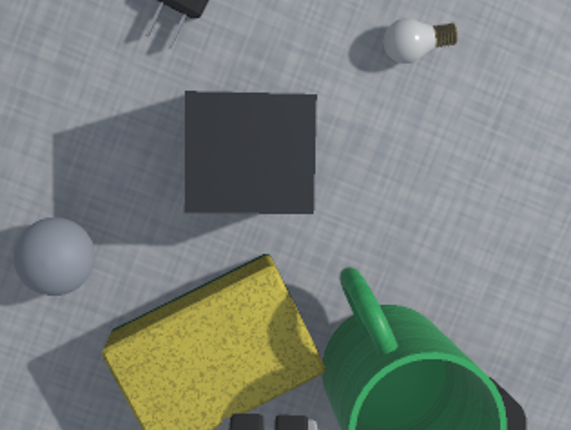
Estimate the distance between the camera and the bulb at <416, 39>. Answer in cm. 42.7 cm.
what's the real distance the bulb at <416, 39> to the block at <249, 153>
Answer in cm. My estimate is 11.1 cm.
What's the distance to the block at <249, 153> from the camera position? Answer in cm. Approximately 38.7 cm.
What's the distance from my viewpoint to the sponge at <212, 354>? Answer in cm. Somewhere near 42.0 cm.
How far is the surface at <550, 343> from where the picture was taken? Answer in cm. Roughly 47.8 cm from the viewpoint.
